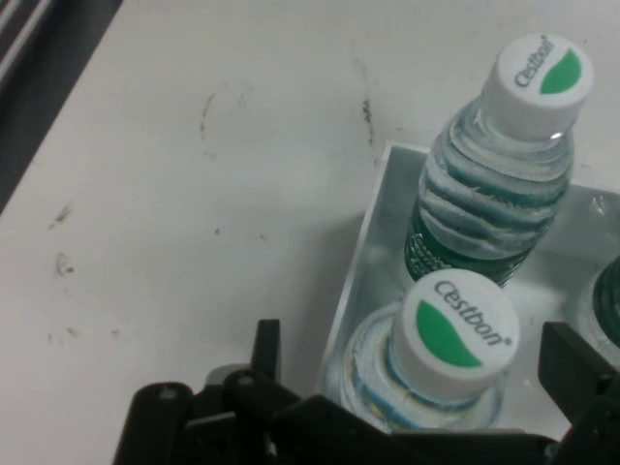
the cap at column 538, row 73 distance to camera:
19 cm
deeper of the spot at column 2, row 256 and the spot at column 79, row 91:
The spot at column 79, row 91
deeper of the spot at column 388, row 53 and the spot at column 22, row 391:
The spot at column 388, row 53
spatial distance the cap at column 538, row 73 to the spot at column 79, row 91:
36 cm
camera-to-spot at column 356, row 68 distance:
45 cm
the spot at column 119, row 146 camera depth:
42 cm
